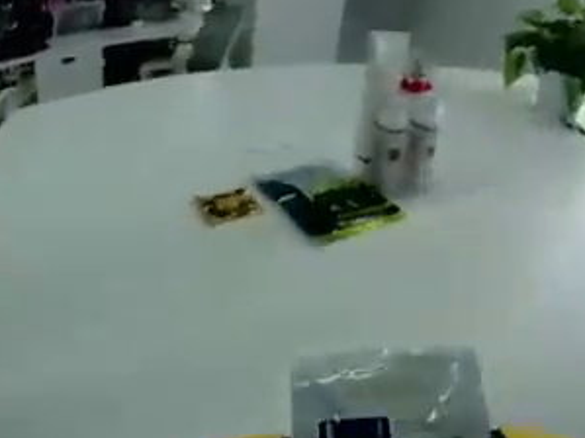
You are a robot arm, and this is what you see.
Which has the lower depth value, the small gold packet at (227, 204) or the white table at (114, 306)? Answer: white table
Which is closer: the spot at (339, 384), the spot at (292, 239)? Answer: spot at (339, 384)
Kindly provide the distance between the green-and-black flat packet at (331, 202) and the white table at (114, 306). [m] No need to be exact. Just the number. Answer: 0.25
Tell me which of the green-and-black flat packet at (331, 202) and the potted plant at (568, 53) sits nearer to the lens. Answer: green-and-black flat packet
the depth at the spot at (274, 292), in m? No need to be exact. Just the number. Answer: 0.33
